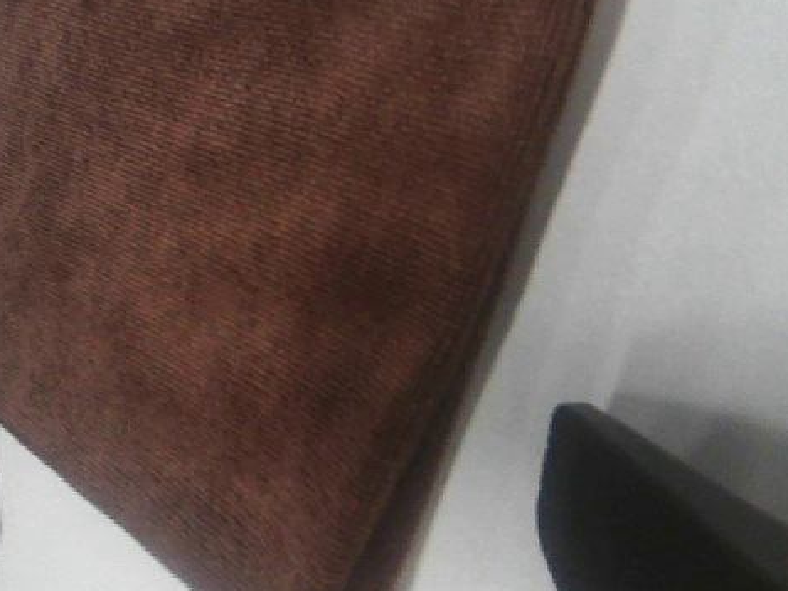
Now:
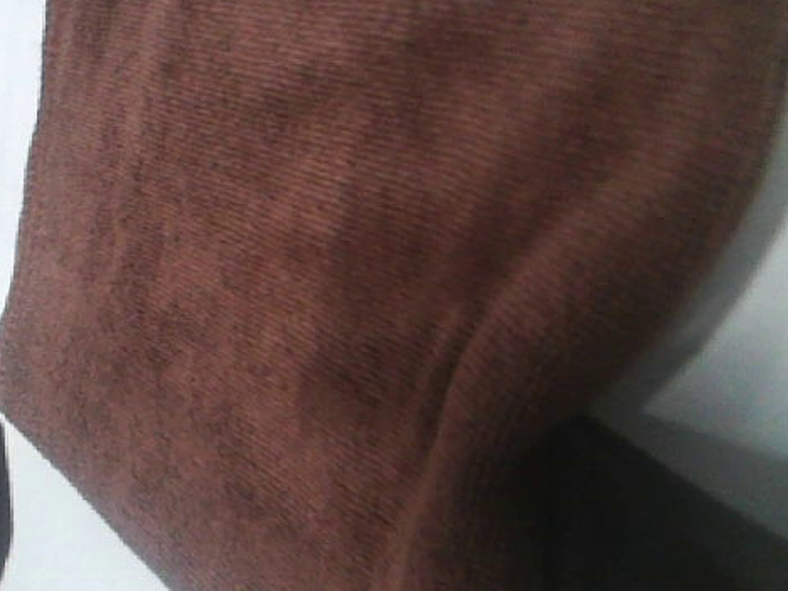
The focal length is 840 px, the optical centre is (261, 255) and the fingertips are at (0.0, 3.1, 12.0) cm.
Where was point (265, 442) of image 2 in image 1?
[157, 334]
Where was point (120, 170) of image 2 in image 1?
[35, 100]
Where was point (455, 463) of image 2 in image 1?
[325, 331]
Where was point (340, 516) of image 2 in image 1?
[221, 387]
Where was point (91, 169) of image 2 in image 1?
[5, 99]
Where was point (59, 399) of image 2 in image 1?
out of view
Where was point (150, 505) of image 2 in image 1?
[46, 404]
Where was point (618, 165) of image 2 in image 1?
[465, 78]
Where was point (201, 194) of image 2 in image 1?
[111, 119]
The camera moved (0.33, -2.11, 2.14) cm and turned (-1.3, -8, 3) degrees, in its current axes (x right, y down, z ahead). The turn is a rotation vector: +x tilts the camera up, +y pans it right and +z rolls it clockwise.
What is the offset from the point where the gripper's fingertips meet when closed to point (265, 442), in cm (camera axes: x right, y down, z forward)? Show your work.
Same point in image 1: (157, 334)
Lens distortion: small
Without the rotation = (157, 334) rotated by (1.3, 8, -3) degrees = (279, 317)
Parallax in y = 317 − 442 = -125 px
Pixels from centre = 317 − 255 = 62 px
Depth = (focal length × move down − pixels from centre × move ahead) / parallax = (840 × (-2.11) − 62 × 2.14) / (-125) = (-1772.4 − 132.68) / (-125) = -1905.08 / (-125) = 15.2 cm
Right of the camera = (x − centre x) × depth / focal length = (265 − 261) × 15.2 / 840 = 0.1 cm
Down from the camera = (y − centre y) × depth / focal length = (442 − 255) × 15.2 / 840 = 3.4 cm
From the fingertips = (right, down, depth) − fingertips = (0.1, 3.4, 15.2) − (0.0, 3.1, 12.0) = (0.1, 0.3, 3.2) cm
Between the fingers? no
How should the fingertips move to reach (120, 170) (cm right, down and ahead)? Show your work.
Same point in image 1: (35, 100)
Lens distortion: small
Without the rotation = (35, 100) rotated by (1.3, 8, -3) degrees = (148, 94)
Parallax in y = 94 − 170 = -76 px
Pixels from centre = 94 − 255 = -161 px
Depth = (focal length × move down − pixels from centre × move ahead) / parallax = (840 × (-2.11) − (-161) × 2.14) / (-76) = (-1772.4 − (-344.54)) / (-76) = -1427.86 / (-76) = 18.8 cm
Right of the camera = (x − centre x) × depth / focal length = (120 − 261) × 18.8 / 840 = -3.2 cm
Down from the camera = (y − centre y) × depth / focal length = (170 − 255) × 18.8 / 840 = -1.9 cm
From the fingertips = (right, down, depth) − fingertips = (-3.2, -1.9, 18.8) − (0.0, 3.1, 12.0) = (-3.2, -5.0, 6.8) cm
Between the fingers? no
